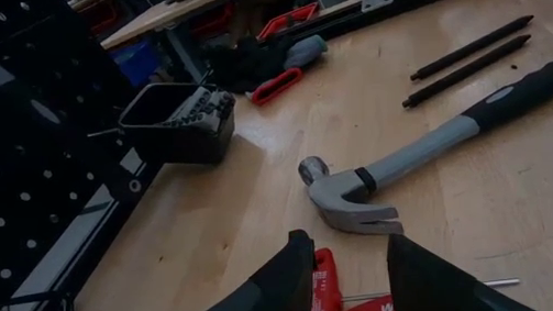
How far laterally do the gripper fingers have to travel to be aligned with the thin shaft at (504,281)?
right 9.4cm

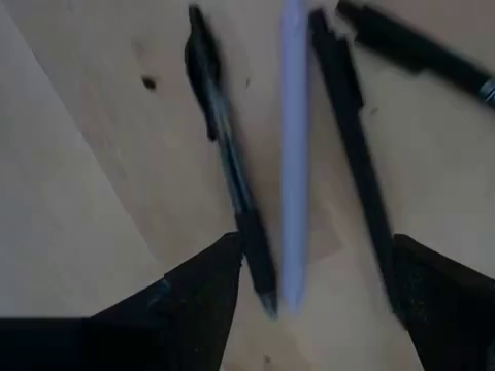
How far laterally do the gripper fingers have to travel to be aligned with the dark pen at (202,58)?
left 4.5cm

